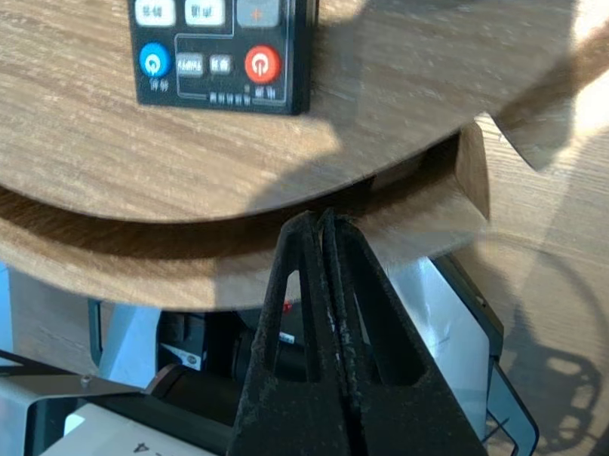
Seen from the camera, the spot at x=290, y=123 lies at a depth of 5.3 inches.
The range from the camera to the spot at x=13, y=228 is 7.1 inches.
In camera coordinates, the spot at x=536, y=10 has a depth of 4.3 inches.
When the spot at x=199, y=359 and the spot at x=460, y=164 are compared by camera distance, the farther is the spot at x=199, y=359.
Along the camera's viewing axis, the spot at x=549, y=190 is 26.4 inches out.
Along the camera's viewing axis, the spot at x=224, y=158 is 5.7 inches out.
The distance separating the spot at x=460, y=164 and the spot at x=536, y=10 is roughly 1.5 inches.
